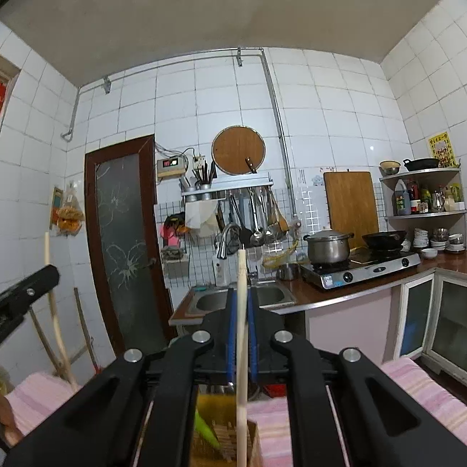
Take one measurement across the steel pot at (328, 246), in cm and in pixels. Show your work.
True span ≈ 18.0 cm
Opposite edges: (328, 229), (329, 263)
Span in pixels = √((329 - 328)² + (263 - 229)²) = 34 px
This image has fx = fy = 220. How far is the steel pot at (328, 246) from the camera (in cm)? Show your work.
Distance = focal length × true span / span in pixels = 220 × 18.0 / 34 = 116.5 cm
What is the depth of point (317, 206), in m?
1.497
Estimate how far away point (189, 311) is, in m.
1.000
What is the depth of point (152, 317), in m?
1.512
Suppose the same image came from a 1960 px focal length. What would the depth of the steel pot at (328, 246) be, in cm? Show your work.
Distance = focal length × true span / span in pixels = 1960 × 18.0 / 34 = 1037.6 cm
